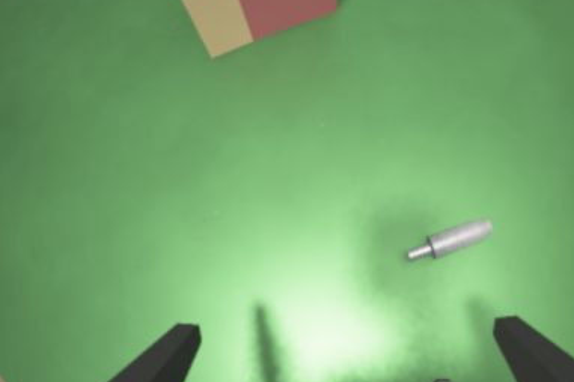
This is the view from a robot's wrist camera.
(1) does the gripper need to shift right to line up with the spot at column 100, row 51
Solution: no
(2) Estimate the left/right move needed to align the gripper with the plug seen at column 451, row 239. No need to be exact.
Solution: right 44 millimeters
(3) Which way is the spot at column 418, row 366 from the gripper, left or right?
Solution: right
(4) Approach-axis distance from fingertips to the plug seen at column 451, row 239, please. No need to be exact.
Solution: 56 millimeters
